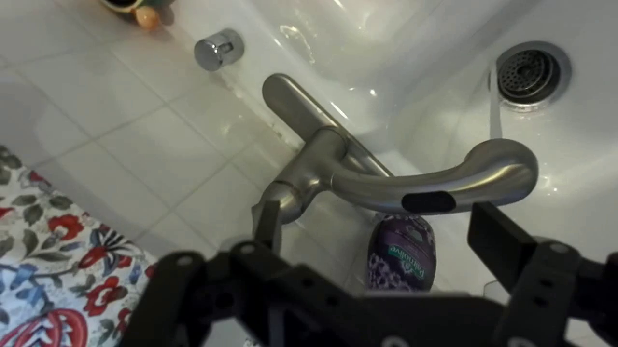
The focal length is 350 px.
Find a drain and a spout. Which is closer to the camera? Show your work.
Drain: at (533, 64), depth ≈ 55.6 cm
Spout: at (494, 177), depth ≈ 26.4 cm
Depths: 26.4 < 55.6
Closer to the camera: spout
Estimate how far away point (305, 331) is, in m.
0.090
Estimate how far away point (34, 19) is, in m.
0.410
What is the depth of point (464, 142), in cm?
63.3
